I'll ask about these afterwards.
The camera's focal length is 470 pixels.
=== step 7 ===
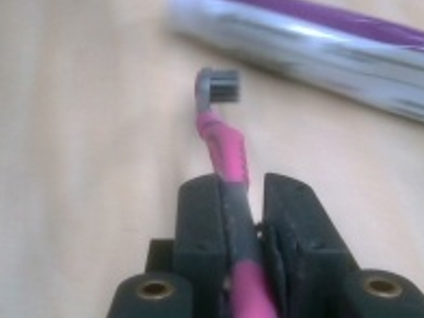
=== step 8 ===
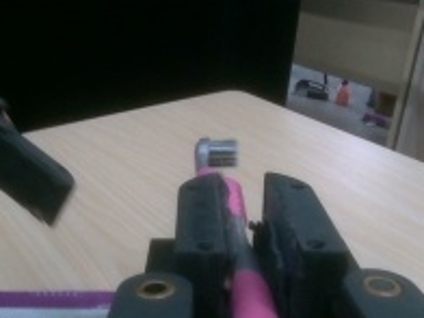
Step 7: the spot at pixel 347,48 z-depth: 20.5 centimeters.
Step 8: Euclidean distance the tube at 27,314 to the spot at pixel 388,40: 167.2 centimeters.
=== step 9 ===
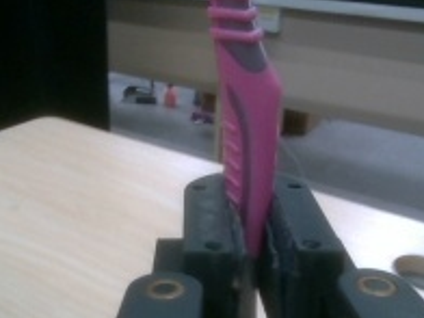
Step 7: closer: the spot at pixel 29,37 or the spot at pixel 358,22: The spot at pixel 358,22.
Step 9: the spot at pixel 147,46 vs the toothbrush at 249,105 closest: The toothbrush at 249,105.
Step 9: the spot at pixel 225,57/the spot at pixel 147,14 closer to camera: The spot at pixel 225,57.
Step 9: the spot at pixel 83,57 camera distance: 148.3 centimeters.
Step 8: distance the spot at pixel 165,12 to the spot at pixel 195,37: 15.3 centimeters.
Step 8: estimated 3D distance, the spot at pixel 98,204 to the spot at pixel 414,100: 150.8 centimeters.
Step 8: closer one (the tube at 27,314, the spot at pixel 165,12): The tube at 27,314.
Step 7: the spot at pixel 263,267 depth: 8.5 centimeters.
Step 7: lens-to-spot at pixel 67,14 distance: 25.7 centimeters.
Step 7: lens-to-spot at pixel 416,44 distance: 19.3 centimeters.
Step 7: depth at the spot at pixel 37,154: 20.2 centimeters.
